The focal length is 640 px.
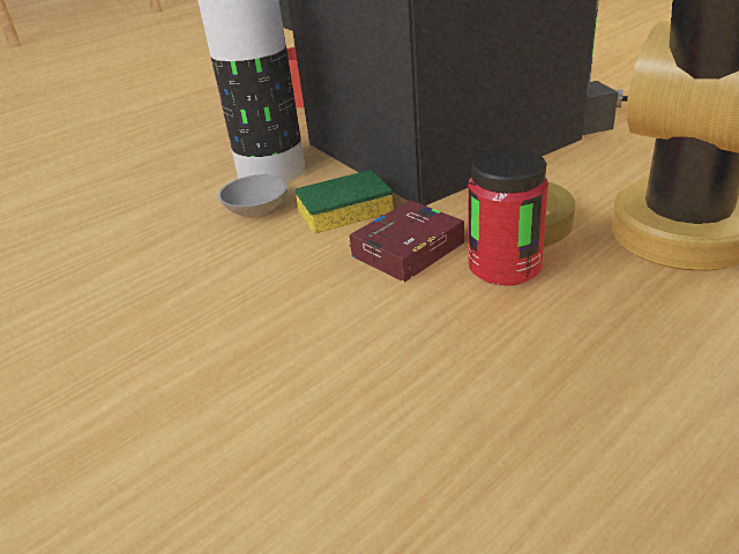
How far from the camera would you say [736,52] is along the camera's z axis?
0.48m

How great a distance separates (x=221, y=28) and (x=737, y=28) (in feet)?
1.61

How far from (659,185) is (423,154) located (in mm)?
235

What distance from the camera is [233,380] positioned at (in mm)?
509

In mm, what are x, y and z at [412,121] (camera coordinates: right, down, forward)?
(45, -161, 661)

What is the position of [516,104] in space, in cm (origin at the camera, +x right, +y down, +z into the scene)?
(16.8, -19.7, 72.8)

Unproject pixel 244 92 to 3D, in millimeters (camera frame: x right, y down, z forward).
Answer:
(-142, -209, 725)

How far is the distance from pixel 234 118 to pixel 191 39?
0.83 meters

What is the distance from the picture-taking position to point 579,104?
0.79m

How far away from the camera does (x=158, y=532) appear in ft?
1.31

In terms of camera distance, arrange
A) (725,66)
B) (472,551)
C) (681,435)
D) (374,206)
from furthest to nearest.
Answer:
(374,206)
(725,66)
(681,435)
(472,551)

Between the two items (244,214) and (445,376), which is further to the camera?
(244,214)

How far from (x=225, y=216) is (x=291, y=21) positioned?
26.5 cm

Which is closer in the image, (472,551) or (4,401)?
(472,551)

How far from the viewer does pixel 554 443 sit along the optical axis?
42.9 centimetres

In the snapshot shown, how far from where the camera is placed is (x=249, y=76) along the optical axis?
0.71 m

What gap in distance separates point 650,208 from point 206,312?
0.43 m

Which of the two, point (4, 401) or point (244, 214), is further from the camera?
point (244, 214)

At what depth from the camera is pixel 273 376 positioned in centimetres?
50.8

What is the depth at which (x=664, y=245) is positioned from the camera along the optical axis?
568 millimetres

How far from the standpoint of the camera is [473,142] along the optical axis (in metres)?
0.72

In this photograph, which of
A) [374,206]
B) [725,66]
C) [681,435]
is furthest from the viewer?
[374,206]

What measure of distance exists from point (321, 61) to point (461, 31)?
0.661 feet
